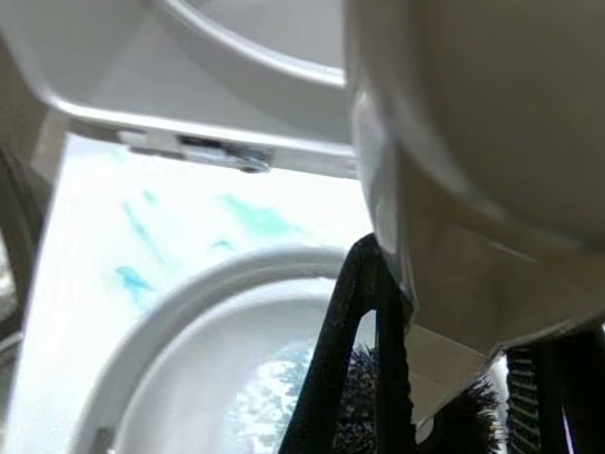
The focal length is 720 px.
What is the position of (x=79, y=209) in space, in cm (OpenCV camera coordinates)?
(-15.0, -1.1, 51.2)

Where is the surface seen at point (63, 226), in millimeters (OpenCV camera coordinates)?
(-160, 1, 510)

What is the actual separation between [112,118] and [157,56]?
0.258 feet

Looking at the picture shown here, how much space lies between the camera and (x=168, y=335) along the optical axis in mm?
526

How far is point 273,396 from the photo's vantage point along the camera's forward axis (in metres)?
0.619

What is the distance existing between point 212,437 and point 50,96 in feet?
0.936

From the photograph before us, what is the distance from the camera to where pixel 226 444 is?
59.2 centimetres

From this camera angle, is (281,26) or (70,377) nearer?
(281,26)

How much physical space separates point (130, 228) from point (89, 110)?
3.14 inches

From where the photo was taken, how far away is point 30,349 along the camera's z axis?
1.602 feet

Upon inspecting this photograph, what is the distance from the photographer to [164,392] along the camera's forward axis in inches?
21.65

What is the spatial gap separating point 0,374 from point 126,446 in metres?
0.189

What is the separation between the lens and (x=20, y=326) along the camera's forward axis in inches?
24.45

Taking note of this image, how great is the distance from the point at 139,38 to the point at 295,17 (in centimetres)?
8.8

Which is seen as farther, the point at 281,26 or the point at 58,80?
the point at 58,80

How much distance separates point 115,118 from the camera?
0.483 m

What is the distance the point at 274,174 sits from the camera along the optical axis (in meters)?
0.501

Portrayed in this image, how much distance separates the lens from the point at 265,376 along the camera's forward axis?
0.614 m

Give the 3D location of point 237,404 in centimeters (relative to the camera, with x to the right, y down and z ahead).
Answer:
(-5.3, 14.8, 59.9)

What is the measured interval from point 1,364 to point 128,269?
21.3 cm
